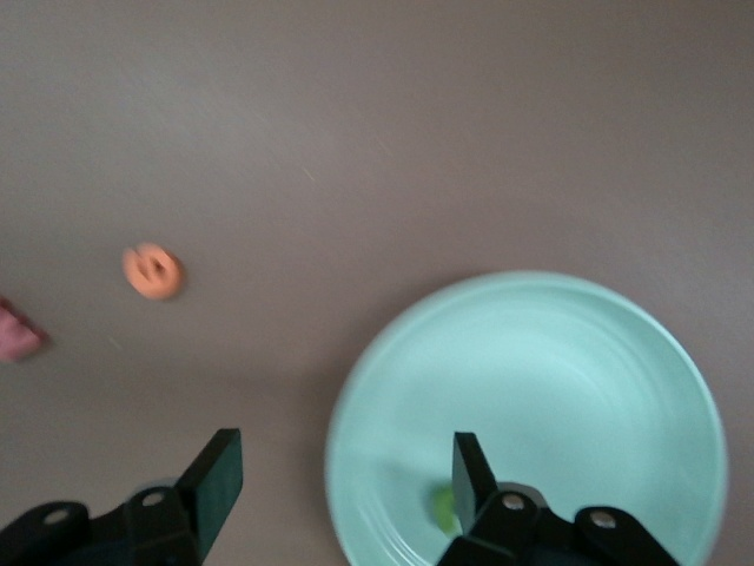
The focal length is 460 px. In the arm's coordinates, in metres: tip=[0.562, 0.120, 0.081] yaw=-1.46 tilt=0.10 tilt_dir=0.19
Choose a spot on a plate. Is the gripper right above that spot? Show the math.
Plate: at (554, 376)
Going straight down, the gripper lands at: (358, 403)
Offset right in the image ≈ 0.104 m
Offset up in the image ≈ 0.009 m
Image right, in the arm's axes = (cos(yaw), sin(yaw)) = (cos(-1.46), sin(-1.46)) = (0.111, -0.994)
Image up, in the arm's axes = (-sin(yaw), cos(yaw)) = (0.994, 0.111)
Move = offset right · image right + offset up · image up = 0.104 · (0.111, -0.994) + 0.009 · (0.994, 0.111) = (0.020, -0.102) m
New position = tip + move = (0.562, 0.120) + (0.020, -0.102) = (0.582, 0.018) m
Length of the move = √(0.020² + (-0.102)²) = 0.104 m
Lined up (within 0.02 m)? 0.104 ≥ 0.02, so no
